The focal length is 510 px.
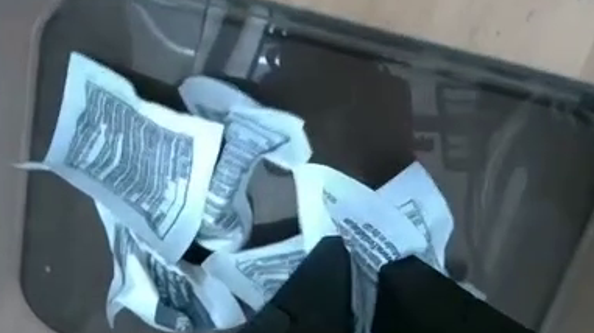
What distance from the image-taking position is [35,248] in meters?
0.17

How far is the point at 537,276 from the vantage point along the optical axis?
160 mm

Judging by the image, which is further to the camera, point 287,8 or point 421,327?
point 287,8

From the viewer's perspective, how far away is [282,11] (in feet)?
0.46

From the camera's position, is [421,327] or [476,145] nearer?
[421,327]

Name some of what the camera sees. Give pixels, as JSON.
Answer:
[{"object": "printed packet", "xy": [393, 210]}]

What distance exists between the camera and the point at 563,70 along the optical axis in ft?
0.46

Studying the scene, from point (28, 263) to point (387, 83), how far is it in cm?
13.1

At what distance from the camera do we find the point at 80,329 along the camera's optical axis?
0.576 ft

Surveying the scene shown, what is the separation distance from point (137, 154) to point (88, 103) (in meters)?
0.02

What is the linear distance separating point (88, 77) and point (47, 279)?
7.3cm

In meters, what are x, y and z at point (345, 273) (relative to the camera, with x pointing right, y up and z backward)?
(0.008, -0.018, -0.086)

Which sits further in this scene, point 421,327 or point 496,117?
point 496,117

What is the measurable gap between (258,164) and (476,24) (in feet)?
0.24

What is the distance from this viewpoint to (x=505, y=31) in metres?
0.14

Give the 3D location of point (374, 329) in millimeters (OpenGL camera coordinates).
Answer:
(15, -32, -97)

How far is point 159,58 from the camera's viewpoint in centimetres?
14.6

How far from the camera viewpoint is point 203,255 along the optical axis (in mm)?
150
